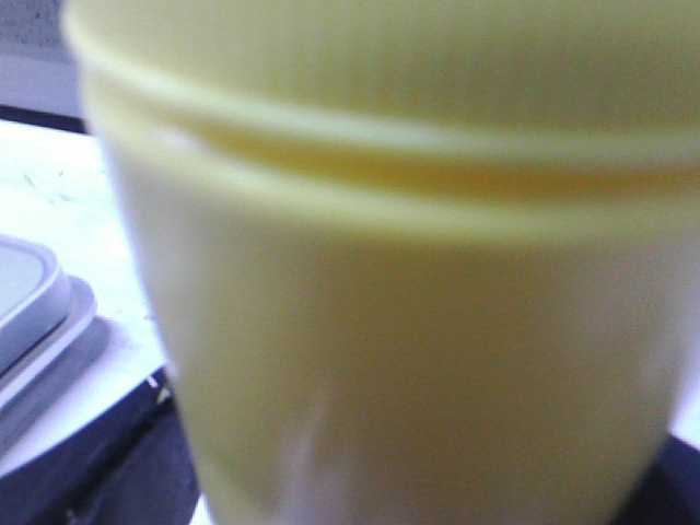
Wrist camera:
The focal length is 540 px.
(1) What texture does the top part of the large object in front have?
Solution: It has fine vertical ridges running around it.
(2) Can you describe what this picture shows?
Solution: A blurry yellowish container with a ridged top fills most of the view, with part of a grey, rounded-edged object on a pale surface to the left and dark shapes along the bottom.
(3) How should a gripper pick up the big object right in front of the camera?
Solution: Grip its sides gently and keep it upright.
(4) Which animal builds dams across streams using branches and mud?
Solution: Beavers build dams from branches and mud.
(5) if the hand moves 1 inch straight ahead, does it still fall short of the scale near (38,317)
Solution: Yes
